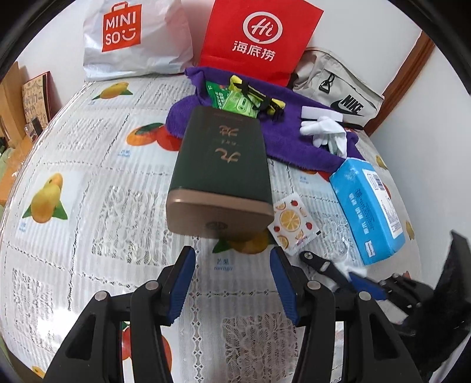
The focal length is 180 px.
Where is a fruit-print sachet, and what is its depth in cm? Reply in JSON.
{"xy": [293, 228], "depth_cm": 19.8}
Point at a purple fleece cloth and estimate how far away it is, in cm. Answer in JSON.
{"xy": [285, 144], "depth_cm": 22.0}
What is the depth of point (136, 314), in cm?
5.5
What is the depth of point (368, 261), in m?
0.199
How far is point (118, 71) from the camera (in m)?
0.241
